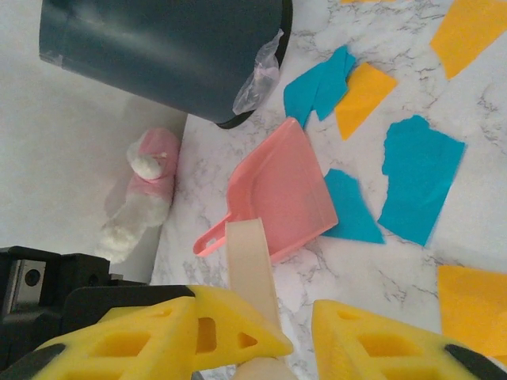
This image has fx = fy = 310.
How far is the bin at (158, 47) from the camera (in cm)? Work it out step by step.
Actual span ~ 27.6 cm
Edges: (53, 64), (280, 64)
Apparent span = 280 - 53 = 227 px
Depth = focal length * actual span / apparent span = 310 * 27.6 / 227 = 37.7 cm
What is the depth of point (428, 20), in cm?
24.4
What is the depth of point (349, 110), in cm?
29.6
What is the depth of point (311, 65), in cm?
35.8
